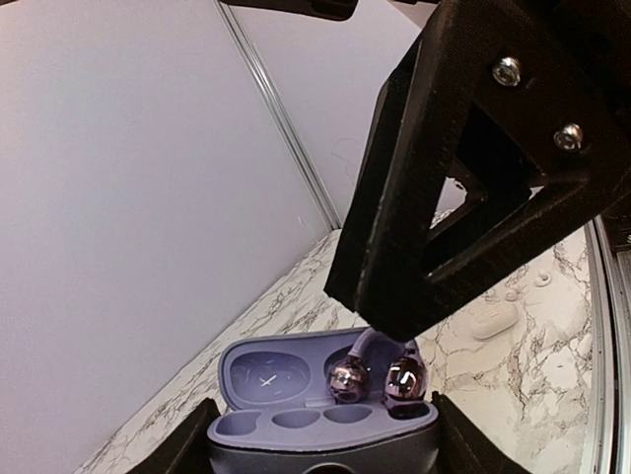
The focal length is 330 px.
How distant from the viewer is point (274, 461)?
6.7 cm

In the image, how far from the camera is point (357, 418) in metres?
0.085

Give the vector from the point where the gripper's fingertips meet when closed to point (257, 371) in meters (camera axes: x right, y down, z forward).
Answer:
(-0.022, -0.012, 0.008)

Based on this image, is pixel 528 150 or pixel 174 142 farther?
pixel 174 142

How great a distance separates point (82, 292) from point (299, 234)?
59.9 centimetres

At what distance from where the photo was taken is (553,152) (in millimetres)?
61

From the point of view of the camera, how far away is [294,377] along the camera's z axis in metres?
0.102

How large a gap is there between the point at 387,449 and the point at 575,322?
14.51 inches

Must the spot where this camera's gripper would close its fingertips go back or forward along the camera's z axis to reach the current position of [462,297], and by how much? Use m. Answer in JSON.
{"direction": "back", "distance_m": 0.023}

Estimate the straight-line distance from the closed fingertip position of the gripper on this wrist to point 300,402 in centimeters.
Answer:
0.9

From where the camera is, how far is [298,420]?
85 mm

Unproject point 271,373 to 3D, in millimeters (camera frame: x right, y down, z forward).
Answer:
(-16, 42, 102)

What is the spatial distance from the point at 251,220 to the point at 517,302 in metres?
0.645

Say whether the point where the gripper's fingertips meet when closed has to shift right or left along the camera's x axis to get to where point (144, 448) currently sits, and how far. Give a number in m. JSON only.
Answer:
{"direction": "left", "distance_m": 0.302}

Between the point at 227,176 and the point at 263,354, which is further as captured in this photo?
the point at 227,176

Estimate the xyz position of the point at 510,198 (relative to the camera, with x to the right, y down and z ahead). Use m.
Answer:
(0.051, -0.012, 0.080)

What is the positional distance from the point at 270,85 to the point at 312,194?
0.357 meters

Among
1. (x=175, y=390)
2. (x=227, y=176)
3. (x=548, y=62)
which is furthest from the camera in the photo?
(x=227, y=176)

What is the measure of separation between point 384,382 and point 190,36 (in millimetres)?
959

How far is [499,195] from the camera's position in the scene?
0.081 m

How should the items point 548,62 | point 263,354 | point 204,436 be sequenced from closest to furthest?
1. point 548,62
2. point 204,436
3. point 263,354

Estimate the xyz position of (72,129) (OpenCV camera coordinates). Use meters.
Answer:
(-0.507, -0.231, 0.519)

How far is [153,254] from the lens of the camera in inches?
25.17

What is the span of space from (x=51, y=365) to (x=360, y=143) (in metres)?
0.884

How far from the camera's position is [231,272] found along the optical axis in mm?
776

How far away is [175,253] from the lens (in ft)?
2.225
